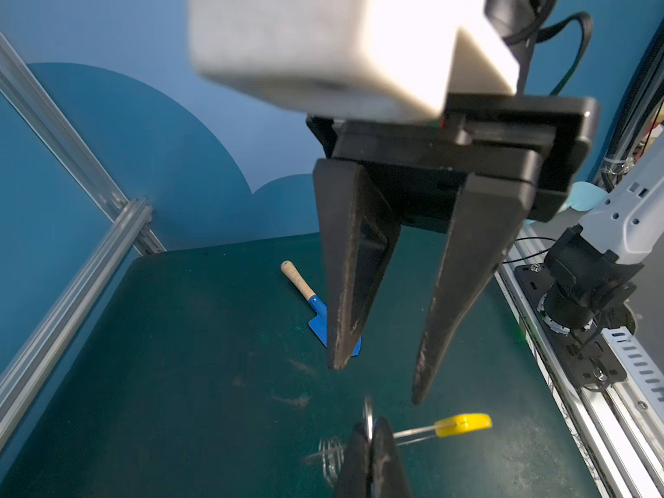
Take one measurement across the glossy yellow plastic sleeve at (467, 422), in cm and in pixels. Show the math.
True size ≈ 6.8 cm
Edge pixels: (435, 429), (489, 418)
Apparent size = √((489 − 435)² + (429 − 418)²) = 55 px
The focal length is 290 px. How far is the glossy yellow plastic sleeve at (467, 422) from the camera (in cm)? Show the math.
Depth = focal length × true size / apparent size = 290 × 6.8 / 55 = 35.9 cm
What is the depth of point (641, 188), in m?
0.295
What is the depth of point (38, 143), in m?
0.446
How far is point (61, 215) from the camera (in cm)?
46.9
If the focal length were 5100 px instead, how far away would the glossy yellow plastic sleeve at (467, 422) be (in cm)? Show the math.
Depth = focal length × true size / apparent size = 5100 × 6.8 / 55 = 630.5 cm
